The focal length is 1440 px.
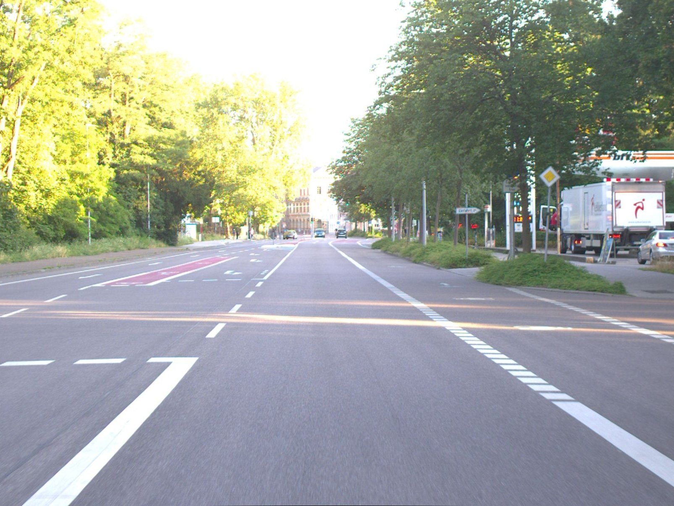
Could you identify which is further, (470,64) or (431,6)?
(431,6)

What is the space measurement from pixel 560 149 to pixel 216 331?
24.6m

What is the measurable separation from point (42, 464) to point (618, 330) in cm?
1400

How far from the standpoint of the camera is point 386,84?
4159cm

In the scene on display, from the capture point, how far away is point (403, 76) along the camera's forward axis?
4166 centimetres

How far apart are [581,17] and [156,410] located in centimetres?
3013

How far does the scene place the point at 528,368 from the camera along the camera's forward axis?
15989 millimetres

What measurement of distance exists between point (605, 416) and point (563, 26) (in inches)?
1115

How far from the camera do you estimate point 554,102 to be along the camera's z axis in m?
39.1

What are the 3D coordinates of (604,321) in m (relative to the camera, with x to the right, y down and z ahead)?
(4.45, 1.14, 24.06)

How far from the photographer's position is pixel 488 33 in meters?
40.3

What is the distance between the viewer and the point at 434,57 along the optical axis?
142ft

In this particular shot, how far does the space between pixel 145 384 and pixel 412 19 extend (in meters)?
28.3

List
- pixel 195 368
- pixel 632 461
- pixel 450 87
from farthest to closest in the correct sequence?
pixel 450 87, pixel 195 368, pixel 632 461

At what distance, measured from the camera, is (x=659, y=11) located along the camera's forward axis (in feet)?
135

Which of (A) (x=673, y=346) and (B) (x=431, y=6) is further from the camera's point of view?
(B) (x=431, y=6)

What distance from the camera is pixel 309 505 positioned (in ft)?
26.5

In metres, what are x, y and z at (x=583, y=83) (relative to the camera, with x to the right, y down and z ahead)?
(6.59, -4.51, 38.66)

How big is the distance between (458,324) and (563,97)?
1898 cm

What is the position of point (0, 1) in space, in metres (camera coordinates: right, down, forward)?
(-15.46, -11.44, 66.14)

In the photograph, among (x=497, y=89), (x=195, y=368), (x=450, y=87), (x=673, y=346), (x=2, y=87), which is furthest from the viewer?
(x=2, y=87)

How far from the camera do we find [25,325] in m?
22.9

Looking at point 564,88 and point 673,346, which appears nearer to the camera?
point 673,346
